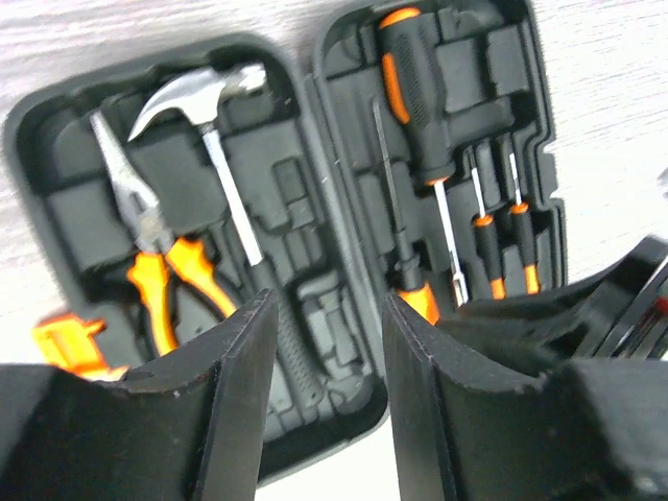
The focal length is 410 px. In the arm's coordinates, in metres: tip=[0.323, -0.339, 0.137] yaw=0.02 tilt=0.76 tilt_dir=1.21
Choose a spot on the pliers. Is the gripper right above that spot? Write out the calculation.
Pliers: pixel (146, 235)
Where the gripper would land: (271, 248)
Gap right in the image ≈ -0.067 m
Gap up in the image ≈ 0.013 m
Image right, in the arm's axes = (cos(yaw), sin(yaw)) = (cos(0.02), sin(0.02)) = (1.000, 0.020)
Image up, in the arm's axes = (-sin(yaw), cos(yaw)) = (-0.020, 1.000)
Move = gap right × image right + gap up × image up = -0.067 × (1.000, 0.020) + 0.013 × (-0.020, 1.000) = (-0.067, 0.012) m
Goal = tip + move = (0.323, -0.339) + (-0.067, 0.012) = (0.256, -0.327) m
Length of the move = √((-0.067)² + 0.012²) = 0.068 m
Lined up (within 0.02 m)? 0.068 ≥ 0.02, so no
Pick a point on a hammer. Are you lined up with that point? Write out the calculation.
Hammer: pixel (223, 176)
Where the gripper would land: (271, 248)
Gap right in the image ≈ -0.027 m
Gap up in the image ≈ 0.043 m
Image right, in the arm's axes = (cos(yaw), sin(yaw)) = (cos(0.02), sin(0.02)) = (1.000, 0.020)
Image up, in the arm's axes = (-sin(yaw), cos(yaw)) = (-0.020, 1.000)
Move = gap right × image right + gap up × image up = -0.027 × (1.000, 0.020) + 0.043 × (-0.020, 1.000) = (-0.028, 0.042) m
Goal = tip + move = (0.323, -0.339) + (-0.028, 0.042) = (0.295, -0.297) m
Length of the move = √((-0.028)² + 0.042²) = 0.050 m
Lined up (within 0.02 m)? 0.050 ≥ 0.02, so no
